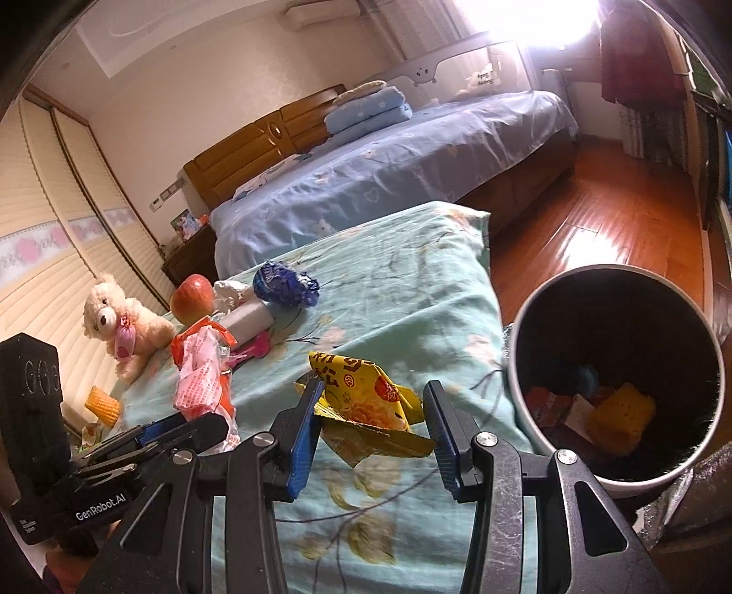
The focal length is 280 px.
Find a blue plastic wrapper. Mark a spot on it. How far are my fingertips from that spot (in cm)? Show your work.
Where the fingertips would meet: at (374, 391), depth ≈ 12.9 cm
Blue plastic wrapper: at (275, 283), depth ≈ 31.1 cm
Ahead = object depth - fingertip depth = 31.1 - 12.9 = 18.2 cm
Right of the fingertips ≈ -11.2 cm
Down from the fingertips ≈ -7.2 cm
Distance = √(ahead² + right² + down²) = √(18.2² + (-11.2)² + (-7.2)²) = 22.6 cm
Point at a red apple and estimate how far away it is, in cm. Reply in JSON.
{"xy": [191, 302], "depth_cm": 40.6}
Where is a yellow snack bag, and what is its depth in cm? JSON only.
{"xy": [367, 413], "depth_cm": 11.2}
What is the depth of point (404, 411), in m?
0.120
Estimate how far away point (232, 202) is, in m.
1.810
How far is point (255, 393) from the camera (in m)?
0.233
